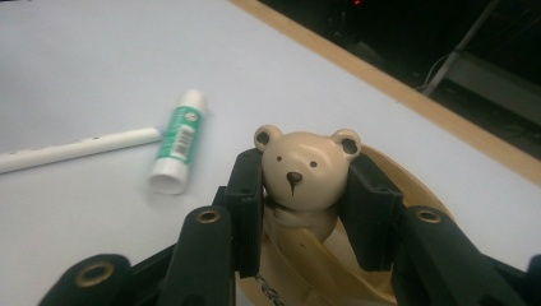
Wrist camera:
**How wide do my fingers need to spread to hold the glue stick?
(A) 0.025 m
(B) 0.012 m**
A

